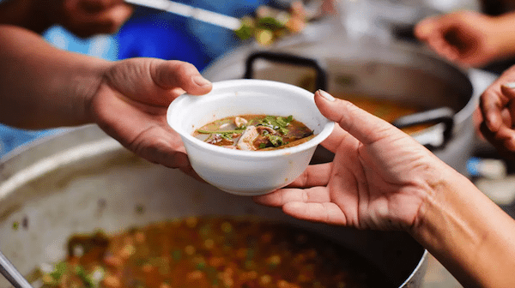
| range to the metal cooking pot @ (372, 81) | 83 cm. |
